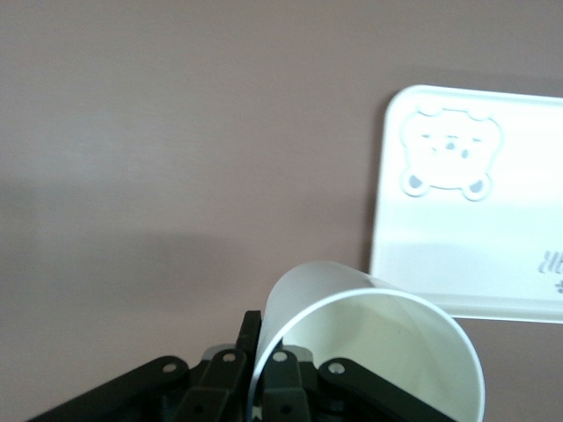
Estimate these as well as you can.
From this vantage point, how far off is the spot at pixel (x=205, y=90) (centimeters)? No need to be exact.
32 centimeters.
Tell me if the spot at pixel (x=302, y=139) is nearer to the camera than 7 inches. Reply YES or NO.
NO.
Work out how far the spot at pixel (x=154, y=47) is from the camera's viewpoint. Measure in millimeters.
316 millimeters.
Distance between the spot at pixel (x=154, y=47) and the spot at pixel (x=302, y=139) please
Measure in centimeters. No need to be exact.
16 centimeters.
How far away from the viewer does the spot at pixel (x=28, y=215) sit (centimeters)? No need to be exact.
33 centimeters.
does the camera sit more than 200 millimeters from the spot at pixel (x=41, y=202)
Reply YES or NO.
YES.
